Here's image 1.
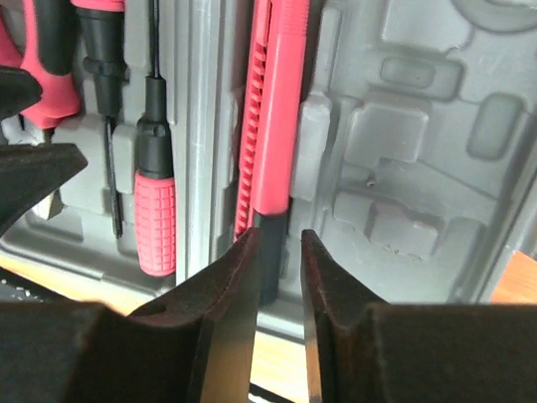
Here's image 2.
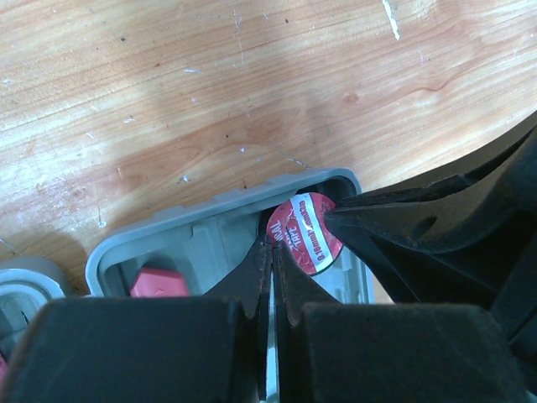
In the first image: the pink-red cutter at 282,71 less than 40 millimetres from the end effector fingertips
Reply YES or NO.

NO

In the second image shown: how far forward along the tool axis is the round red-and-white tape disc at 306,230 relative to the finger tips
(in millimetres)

9 millimetres

